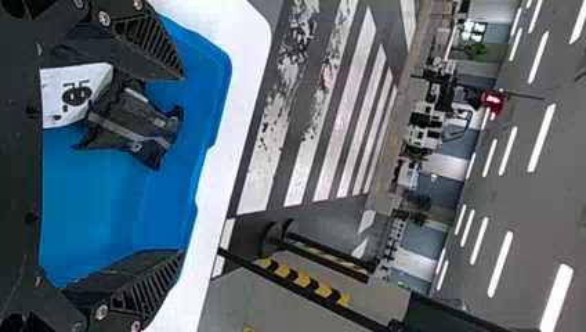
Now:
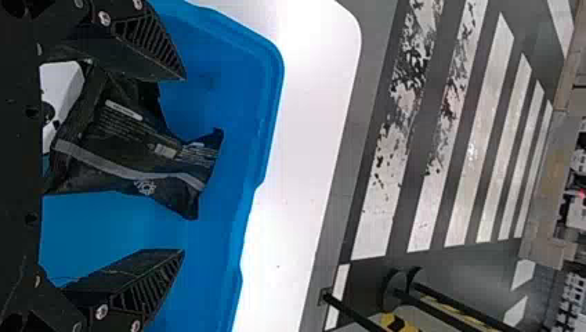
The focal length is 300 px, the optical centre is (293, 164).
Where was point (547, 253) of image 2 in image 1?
[383, 204]
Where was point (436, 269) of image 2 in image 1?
[305, 219]
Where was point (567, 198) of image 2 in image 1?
[399, 162]
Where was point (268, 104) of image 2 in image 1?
[220, 93]
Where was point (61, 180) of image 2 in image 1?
[89, 140]
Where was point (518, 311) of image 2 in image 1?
[361, 250]
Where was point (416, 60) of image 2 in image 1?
[301, 37]
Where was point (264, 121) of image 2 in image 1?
[216, 104]
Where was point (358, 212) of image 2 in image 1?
[245, 171]
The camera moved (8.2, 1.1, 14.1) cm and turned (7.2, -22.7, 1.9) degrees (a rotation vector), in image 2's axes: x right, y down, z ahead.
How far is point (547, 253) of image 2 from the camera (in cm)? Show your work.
Same point in image 1: (383, 204)
Lens distortion: small
Corrected for the turn = (383, 204) rotated by (-7.2, 22.7, -1.9) degrees = (548, 252)
Disparity in x = 548 - 547 = 1 px, too small to triangulate
Estimated depth ~ 539.1 cm
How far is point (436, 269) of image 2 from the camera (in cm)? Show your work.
Same point in image 1: (305, 219)
Lens distortion: small
Corrected for the turn = (305, 219) rotated by (-7.2, 22.7, -1.9) degrees = (439, 265)
Disparity in y = 265 - 269 = -4 px, too small to triangulate
Estimated depth ~ 279.1 cm
